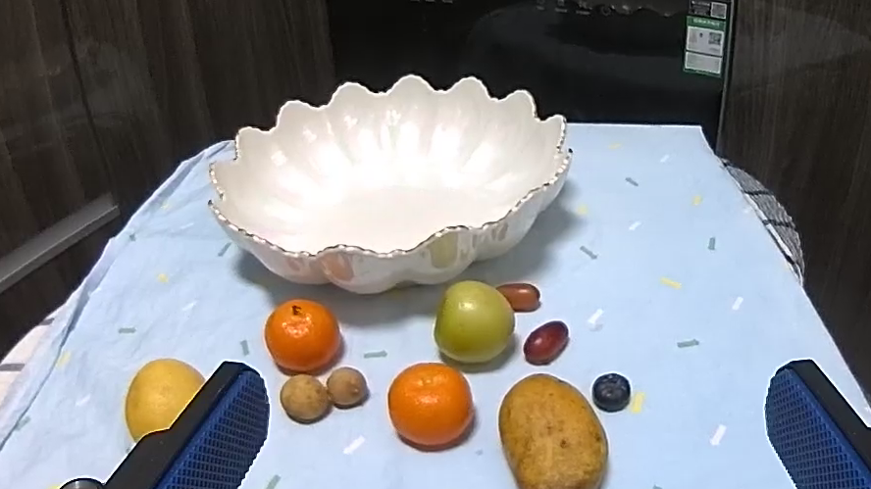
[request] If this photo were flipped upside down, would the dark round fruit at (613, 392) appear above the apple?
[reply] Yes
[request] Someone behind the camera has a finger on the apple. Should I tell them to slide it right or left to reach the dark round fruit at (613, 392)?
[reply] Right
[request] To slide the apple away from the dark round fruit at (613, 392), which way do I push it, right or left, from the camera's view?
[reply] Left
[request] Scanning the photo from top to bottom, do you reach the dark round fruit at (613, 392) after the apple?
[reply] Yes
